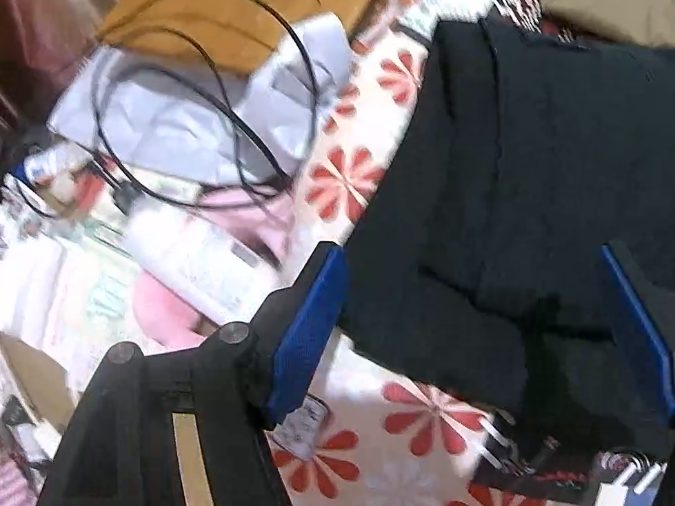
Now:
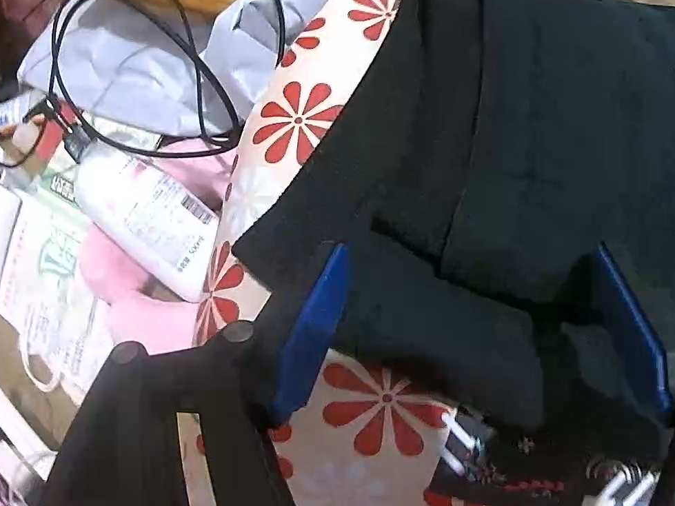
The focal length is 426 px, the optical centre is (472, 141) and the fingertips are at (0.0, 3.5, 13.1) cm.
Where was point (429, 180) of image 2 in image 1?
[461, 227]
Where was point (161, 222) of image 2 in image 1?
[212, 268]
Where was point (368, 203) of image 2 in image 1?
[412, 250]
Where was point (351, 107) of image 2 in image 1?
[389, 168]
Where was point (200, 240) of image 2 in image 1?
[249, 282]
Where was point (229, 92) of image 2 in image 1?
[270, 147]
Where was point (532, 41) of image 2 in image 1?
[542, 102]
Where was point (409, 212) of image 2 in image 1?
[447, 256]
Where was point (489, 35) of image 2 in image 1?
[504, 97]
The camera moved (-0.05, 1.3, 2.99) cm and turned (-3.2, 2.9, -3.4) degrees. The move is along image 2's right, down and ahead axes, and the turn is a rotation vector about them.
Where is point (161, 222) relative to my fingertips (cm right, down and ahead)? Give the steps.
Match in image 1: (212, 268)
Lens distortion: too large to triangulate
Estimated depth ≈ 22.7 cm
Right of the camera ≈ -21.0 cm
Down from the camera ≈ 5.5 cm
From the fingertips = (right, down, depth) - fingertips = (-21.0, 5.5, 22.7) - (0.0, 3.5, 13.1) = (-21.0, 2.0, 9.6) cm
Between the fingers? no
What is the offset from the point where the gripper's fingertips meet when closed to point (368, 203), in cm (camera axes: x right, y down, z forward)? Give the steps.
Match in image 1: (412, 250)
Lens distortion: too large to triangulate
Estimated depth ≈ 13.9 cm
Right of the camera = (x - centre x) × depth / focal length = (368 - 472) × 13.9 / 426 = -3.4 cm
Down from the camera = (y - centre y) × depth / focal length = (203 - 141) × 13.9 / 426 = 2.0 cm
From the fingertips = (right, down, depth) - fingertips = (-3.4, 2.0, 13.9) - (0.0, 3.5, 13.1) = (-3.4, -1.5, 0.8) cm
Between the fingers? maybe
